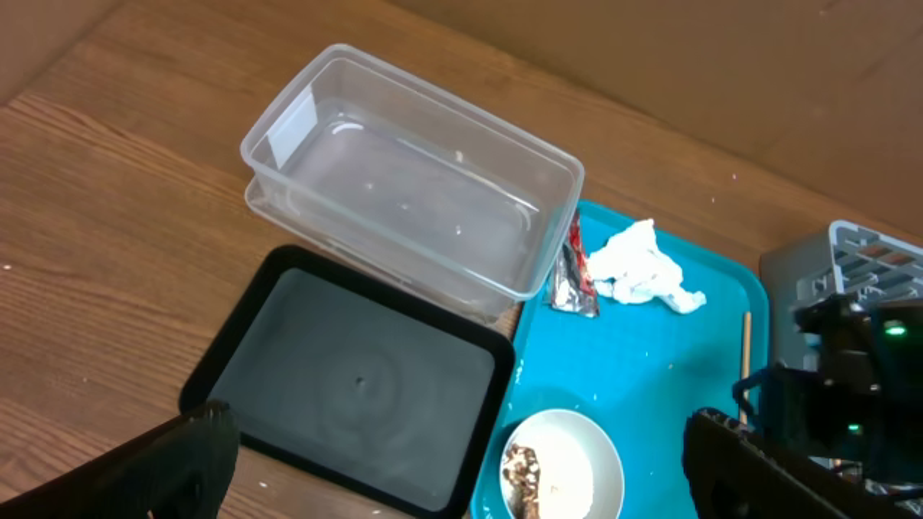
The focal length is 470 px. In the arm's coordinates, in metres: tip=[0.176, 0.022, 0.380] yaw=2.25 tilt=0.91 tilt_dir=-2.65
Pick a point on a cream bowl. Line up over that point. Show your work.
Cream bowl: pixel (561, 462)
Spot straight below the gripper: (365, 463)
Gap right in the image ~ 0.190 m
Gap up in the image ~ 0.002 m
Image right, in the arm's axes = (cos(yaw), sin(yaw)) = (cos(2.25), sin(2.25)) = (-0.628, 0.778)
Image up, in the arm's axes = (-sin(yaw), cos(yaw)) = (-0.778, -0.628)
Move = gap right * image right + gap up * image up = 0.190 * (-0.628, 0.778) + 0.002 * (-0.778, -0.628) = (-0.121, 0.147) m
New position = tip + move = (0.176, 0.022) + (-0.121, 0.147) = (0.055, 0.169) m
Length of the move = sqrt((-0.121)**2 + 0.147**2) = 0.190 m
Lined up before moving (within 0.02 m)? 0.190 >= 0.02, so no
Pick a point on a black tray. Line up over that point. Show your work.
Black tray: pixel (348, 381)
Spot straight below the gripper: (365, 463)
Gap right in the image ~ -0.024 m
Gap up in the image ~ 0.076 m
Image right, in the arm's axes = (cos(yaw), sin(yaw)) = (cos(2.25), sin(2.25)) = (-0.628, 0.778)
Image up, in the arm's axes = (-sin(yaw), cos(yaw)) = (-0.778, -0.628)
Move = gap right * image right + gap up * image up = -0.024 * (-0.628, 0.778) + 0.076 * (-0.778, -0.628) = (-0.044, -0.066) m
New position = tip + move = (0.176, 0.022) + (-0.044, -0.066) = (0.132, -0.044) m
Length of the move = sqrt((-0.044)**2 + (-0.066)**2) = 0.079 m
Lined up before moving (within 0.02 m)? 0.079 >= 0.02, so no
